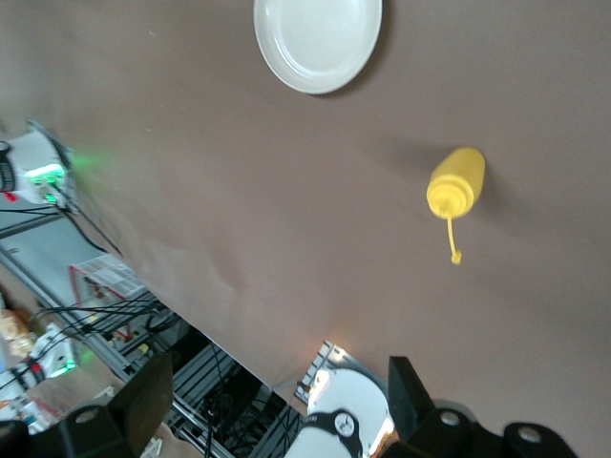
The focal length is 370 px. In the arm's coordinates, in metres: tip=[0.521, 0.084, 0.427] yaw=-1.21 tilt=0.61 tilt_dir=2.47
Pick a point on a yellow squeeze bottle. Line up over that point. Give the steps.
Yellow squeeze bottle: at (456, 180)
Going straight down, the gripper lands at: (434, 192)
Error right in the image: about 0.020 m
Error up in the image: about 0.015 m
Image right, in the arm's axes = (cos(yaw), sin(yaw)) = (cos(-1.21), sin(-1.21)) = (0.353, -0.936)
Image up, in the arm's axes = (-sin(yaw), cos(yaw)) = (0.936, 0.353)
Move = error right * image right + error up * image up = 0.020 * (0.353, -0.936) + 0.015 * (0.936, 0.353) = (0.021, -0.013) m
Goal = tip + move = (0.521, 0.084) + (0.021, -0.013) = (0.542, 0.071) m
Length of the move = sqrt(0.021^2 + (-0.013)^2) = 0.025 m
Lined up already (within 0.02 m)? 0.025 >= 0.02, so no
